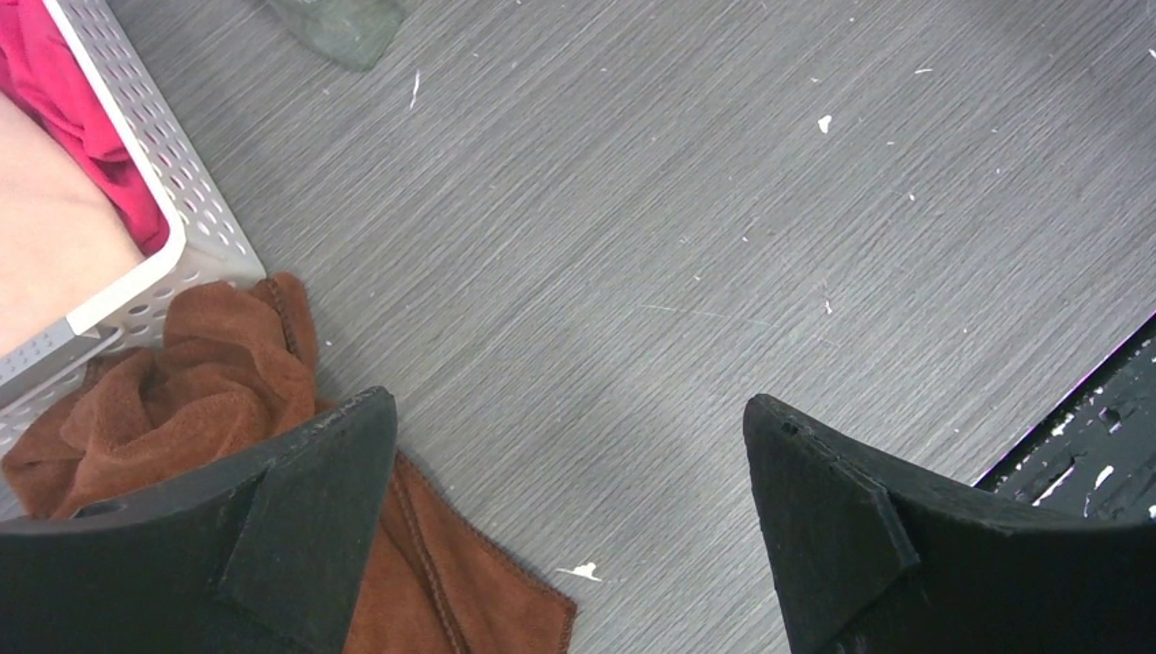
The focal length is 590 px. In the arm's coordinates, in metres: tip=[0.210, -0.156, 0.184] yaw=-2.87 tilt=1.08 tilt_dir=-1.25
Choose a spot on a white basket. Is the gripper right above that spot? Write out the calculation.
White basket: at (113, 323)
Going straight down, the gripper lands at: (596, 427)
Gap right in the image: about -0.226 m
Gap up in the image: about 0.045 m
Image right, in the arm's axes = (cos(yaw), sin(yaw)) = (cos(-2.87), sin(-2.87)) = (-0.963, -0.268)
Image up, in the arm's axes = (-sin(yaw), cos(yaw)) = (0.268, -0.963)
Move = gap right * image right + gap up * image up = -0.226 * (-0.963, -0.268) + 0.045 * (0.268, -0.963) = (0.230, 0.017) m
Goal = tip + move = (0.210, -0.156) + (0.230, 0.017) = (0.440, -0.139) m
Distance to move = sqrt(0.230^2 + 0.017^2) = 0.231 m
Lined up (within 0.02 m)? 0.231 >= 0.02, so no
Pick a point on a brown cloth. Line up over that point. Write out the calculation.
Brown cloth: at (150, 423)
Going straight down, the gripper lands at: (596, 427)
Gap right in the image: about -0.204 m
Gap up in the image: about -0.001 m
Image right, in the arm's axes = (cos(yaw), sin(yaw)) = (cos(-2.87), sin(-2.87)) = (-0.963, -0.268)
Image up, in the arm's axes = (-sin(yaw), cos(yaw)) = (0.268, -0.963)
Move = gap right * image right + gap up * image up = -0.204 * (-0.963, -0.268) + (-0.001) * (0.268, -0.963) = (0.196, 0.056) m
Goal = tip + move = (0.210, -0.156) + (0.196, 0.056) = (0.406, -0.100) m
Distance to move = sqrt(0.196^2 + 0.056^2) = 0.204 m
Lined up already (within 0.02 m)? 0.204 >= 0.02, so no
